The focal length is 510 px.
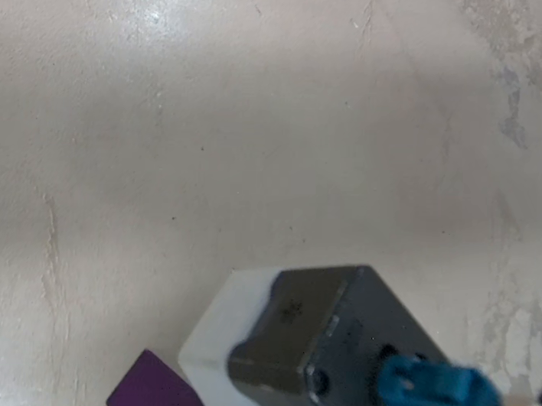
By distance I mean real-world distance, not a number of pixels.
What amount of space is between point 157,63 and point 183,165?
0.051 m

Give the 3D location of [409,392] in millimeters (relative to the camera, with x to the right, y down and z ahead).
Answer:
(22, 30, 114)

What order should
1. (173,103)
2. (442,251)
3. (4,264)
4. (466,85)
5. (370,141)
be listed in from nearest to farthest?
(4,264), (173,103), (370,141), (442,251), (466,85)

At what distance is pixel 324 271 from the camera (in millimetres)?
127

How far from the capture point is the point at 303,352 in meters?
0.112

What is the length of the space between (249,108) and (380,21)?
132 mm

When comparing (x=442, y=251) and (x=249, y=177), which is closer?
(x=249, y=177)

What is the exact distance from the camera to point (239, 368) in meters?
0.123

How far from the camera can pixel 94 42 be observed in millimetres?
232

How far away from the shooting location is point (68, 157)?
222mm

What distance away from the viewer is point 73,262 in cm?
22.2

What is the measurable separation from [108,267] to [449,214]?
248 mm

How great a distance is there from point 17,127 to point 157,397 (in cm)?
12.5

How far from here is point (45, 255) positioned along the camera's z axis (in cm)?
21.4

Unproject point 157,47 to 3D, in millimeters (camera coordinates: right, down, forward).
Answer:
(-56, -74, 256)

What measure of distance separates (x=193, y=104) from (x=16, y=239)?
0.113m

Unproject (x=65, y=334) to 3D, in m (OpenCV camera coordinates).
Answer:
(-0.087, 0.054, 0.220)

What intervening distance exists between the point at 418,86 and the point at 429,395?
0.309 m

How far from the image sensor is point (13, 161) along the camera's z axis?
20.4cm

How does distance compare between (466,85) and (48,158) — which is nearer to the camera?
(48,158)

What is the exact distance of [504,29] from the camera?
47.1 cm

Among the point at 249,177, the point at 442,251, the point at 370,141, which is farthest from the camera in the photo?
the point at 442,251
